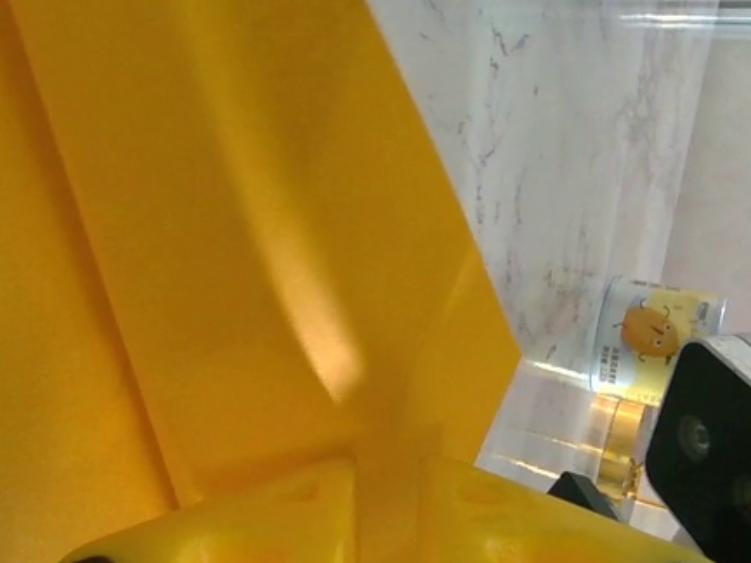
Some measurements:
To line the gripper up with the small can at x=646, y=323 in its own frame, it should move 14 cm to the right and 14 cm down.
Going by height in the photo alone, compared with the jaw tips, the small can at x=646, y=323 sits higher.
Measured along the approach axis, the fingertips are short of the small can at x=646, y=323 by 26 cm.
